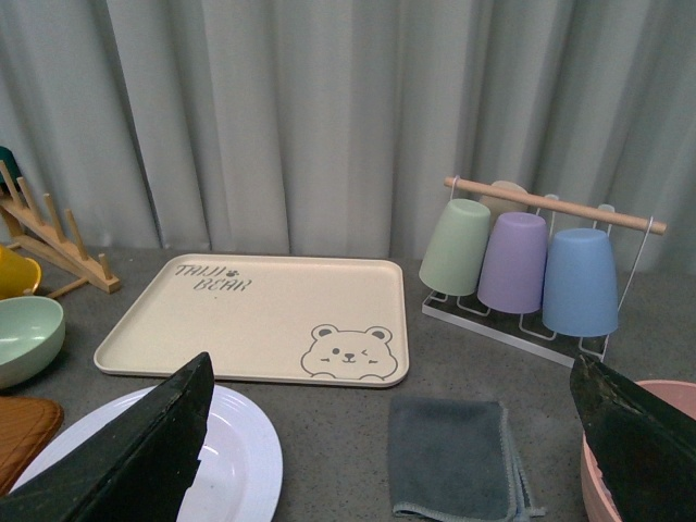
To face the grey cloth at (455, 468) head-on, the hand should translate 0.09 metres to the right and 0.29 metres down.
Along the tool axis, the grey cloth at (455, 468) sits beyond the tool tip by 0.18 metres.
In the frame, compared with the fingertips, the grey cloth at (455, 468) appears lower.
